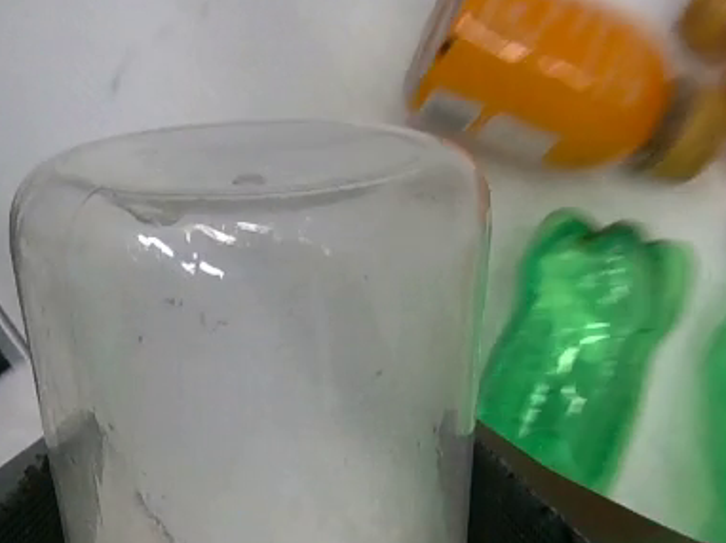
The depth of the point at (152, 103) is 13.3 in.
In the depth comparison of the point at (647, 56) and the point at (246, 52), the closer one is the point at (647, 56).
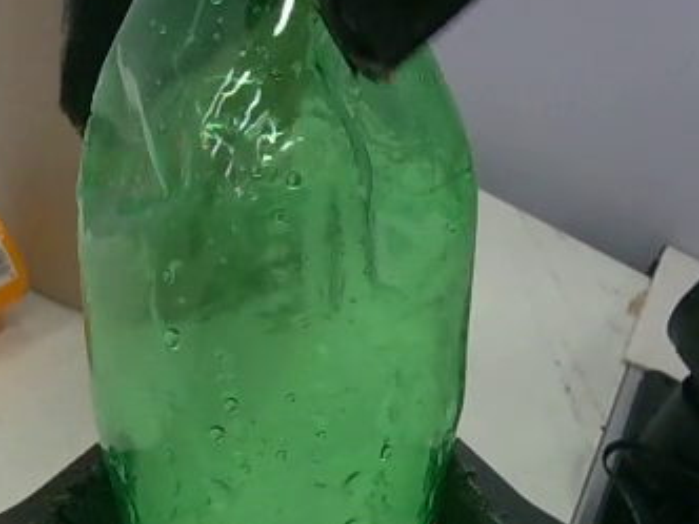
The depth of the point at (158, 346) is 4.4 in.
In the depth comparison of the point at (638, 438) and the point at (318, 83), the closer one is the point at (318, 83).
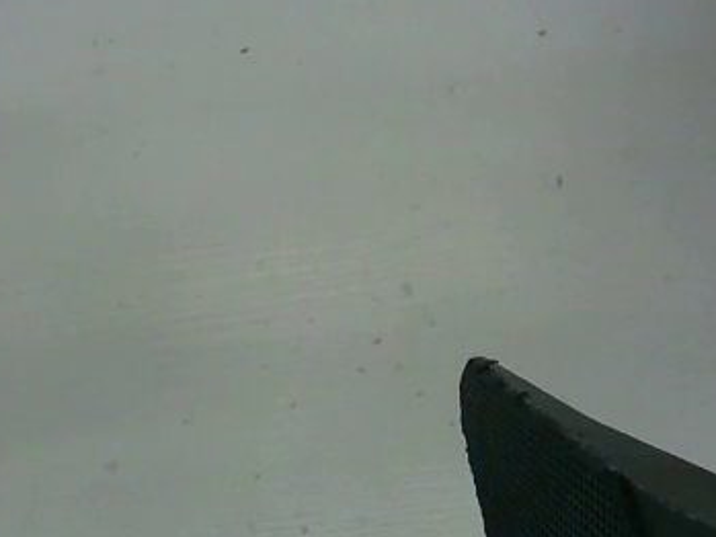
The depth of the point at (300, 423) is 14.5 in.
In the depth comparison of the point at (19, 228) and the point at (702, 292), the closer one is the point at (19, 228).
